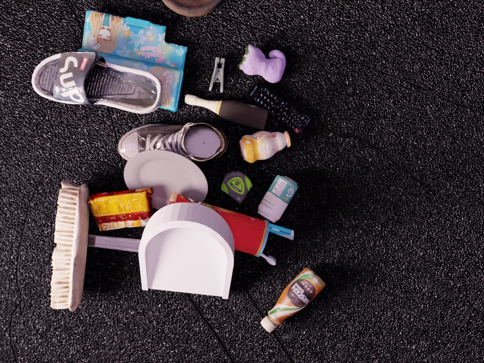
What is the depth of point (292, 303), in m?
1.008
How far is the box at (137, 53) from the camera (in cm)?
99.6
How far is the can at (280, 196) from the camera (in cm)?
102.6
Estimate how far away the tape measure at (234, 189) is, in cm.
102.8
